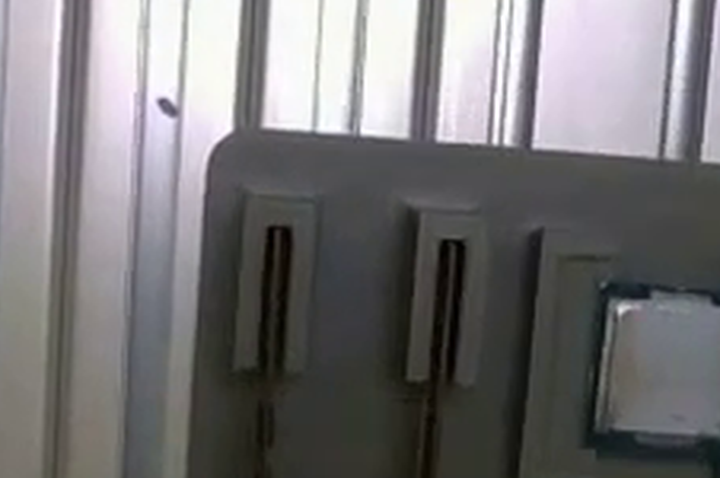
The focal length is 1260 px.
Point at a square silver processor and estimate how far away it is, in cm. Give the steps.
Location: (676, 348)
Edges: (667, 443), (680, 294)
Size in the image = √((680 - 667)² + (443 - 294)²) = 150 px
Actual size ≈ 3.3 cm
Distance from the camera = focal length · actual size / size in the image = 1260 · 3.3 / 150 = 27.7 cm
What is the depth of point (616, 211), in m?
0.278
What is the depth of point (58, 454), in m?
0.290
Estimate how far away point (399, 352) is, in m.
0.279
